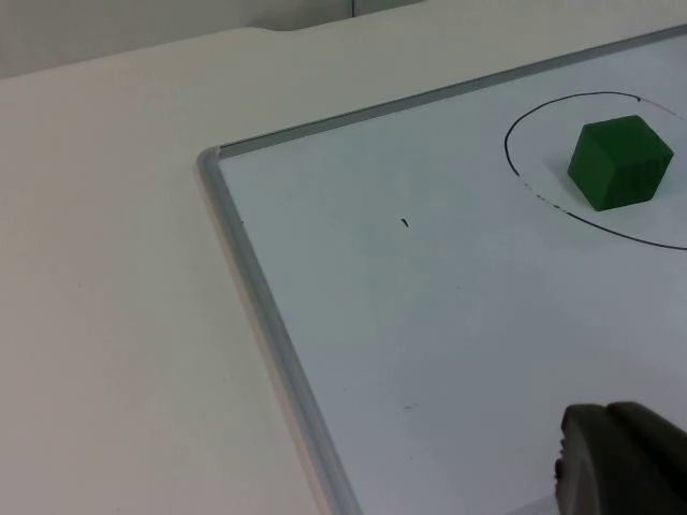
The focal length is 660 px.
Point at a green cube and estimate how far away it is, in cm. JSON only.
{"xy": [619, 161], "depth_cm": 49.3}
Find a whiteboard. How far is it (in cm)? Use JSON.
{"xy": [429, 323], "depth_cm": 46.0}
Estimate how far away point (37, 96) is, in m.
0.652
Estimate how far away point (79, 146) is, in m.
0.599
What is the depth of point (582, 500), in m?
0.107
